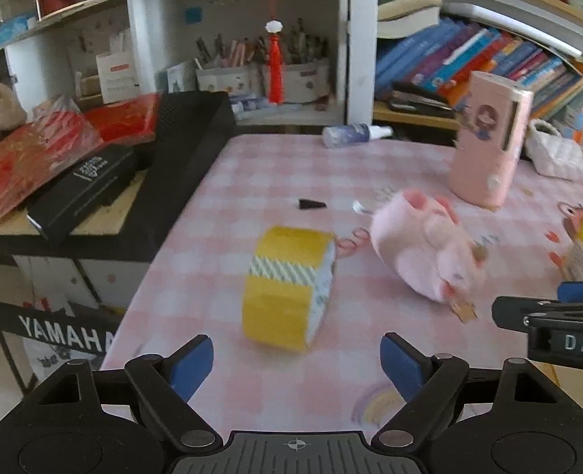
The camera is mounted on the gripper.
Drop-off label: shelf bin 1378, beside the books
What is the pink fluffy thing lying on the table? It looks like a pink plush toy.
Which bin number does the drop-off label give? Bin 1378
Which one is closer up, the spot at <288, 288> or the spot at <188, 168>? The spot at <288, 288>.
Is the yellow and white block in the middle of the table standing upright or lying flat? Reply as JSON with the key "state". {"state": "upright"}
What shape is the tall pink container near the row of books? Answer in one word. Cylindrical
